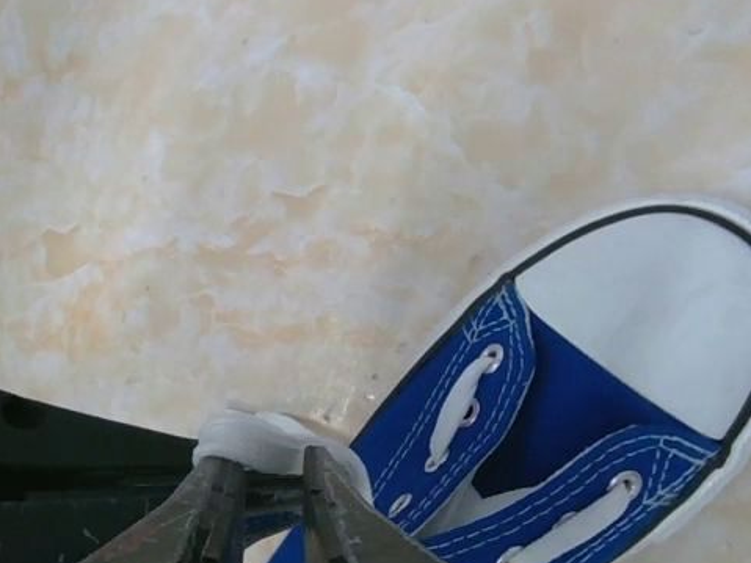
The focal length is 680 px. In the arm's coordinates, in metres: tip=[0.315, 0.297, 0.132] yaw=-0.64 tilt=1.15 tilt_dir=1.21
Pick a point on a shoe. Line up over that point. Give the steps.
Shoe: pixel (566, 427)
Where the gripper would land: (269, 458)
Gap right in the image ≈ 0.051 m
Gap up in the image ≈ 0.010 m
Image right, in the arm's axes = (cos(yaw), sin(yaw)) = (cos(-0.64), sin(-0.64)) = (0.802, -0.597)
Image up, in the arm's axes = (-sin(yaw), cos(yaw)) = (0.597, 0.802)
Move = gap right · image right + gap up · image up = 0.051 · (0.802, -0.597) + 0.010 · (0.597, 0.802) = (0.047, -0.022) m
Target = tip + move = (0.315, 0.297) + (0.047, -0.022) = (0.362, 0.275) m
Distance to move = √(0.047² + (-0.022)²) = 0.052 m
Lined up before moving (within 0.02 m)? 0.052 ≥ 0.02, so no
